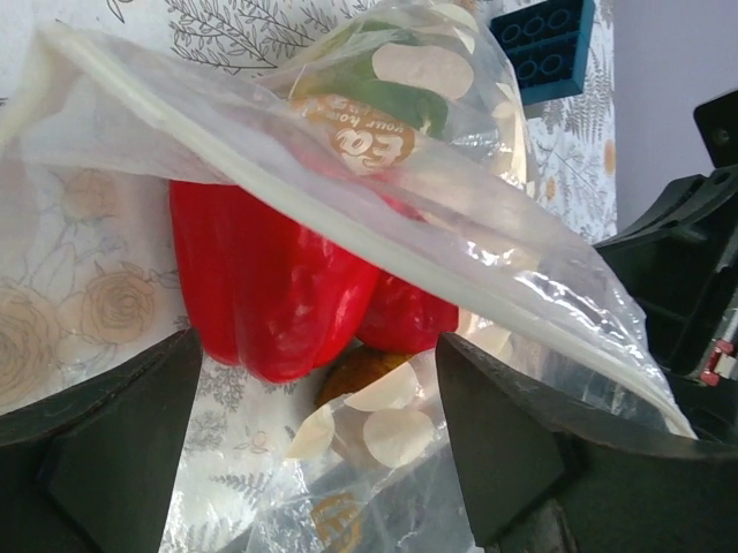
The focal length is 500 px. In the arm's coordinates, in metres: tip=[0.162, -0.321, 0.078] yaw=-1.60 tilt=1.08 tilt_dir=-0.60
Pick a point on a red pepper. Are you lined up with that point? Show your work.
Red pepper: at (278, 288)
Spot straight below the gripper: (262, 335)
Gap right in the picture ≈ 0.001 m
Gap up in the picture ≈ 0.016 m
Picture right, in the arm's axes = (cos(yaw), sin(yaw)) = (cos(-1.60), sin(-1.60)) = (-0.029, -1.000)
Picture up, in the arm's axes = (-sin(yaw), cos(yaw)) = (1.000, -0.029)
Move = gap right × picture right + gap up × picture up = 0.001 × (-0.029, -1.000) + 0.016 × (1.000, -0.029) = (0.016, -0.001) m
Target = tip + move = (0.162, -0.321) + (0.016, -0.001) = (0.178, -0.322) m
Length of the move = √(0.016² + (-0.001)²) = 0.016 m
Lined up (within 0.02 m)? 0.016 < 0.02, so yes
